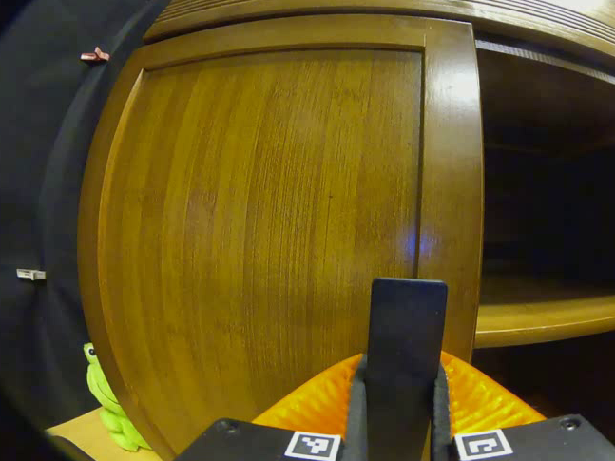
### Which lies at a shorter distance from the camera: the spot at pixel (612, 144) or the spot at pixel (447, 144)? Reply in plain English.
The spot at pixel (447, 144) sits closer.

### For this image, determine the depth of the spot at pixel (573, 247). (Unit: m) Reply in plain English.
The spot at pixel (573, 247) sits about 0.348 m away.

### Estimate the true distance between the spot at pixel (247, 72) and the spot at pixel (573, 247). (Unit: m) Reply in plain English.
I get 0.519 m.

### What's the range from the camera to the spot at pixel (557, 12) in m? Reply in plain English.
The camera is 0.114 m from the spot at pixel (557, 12).

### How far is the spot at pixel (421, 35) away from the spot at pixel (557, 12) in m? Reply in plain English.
Approximately 0.134 m.

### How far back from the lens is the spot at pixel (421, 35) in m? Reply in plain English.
Estimated at 0.139 m.

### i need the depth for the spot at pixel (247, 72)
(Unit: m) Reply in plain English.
Estimated at 0.167 m.

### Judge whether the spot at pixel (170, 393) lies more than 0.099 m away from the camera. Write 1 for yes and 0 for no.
1

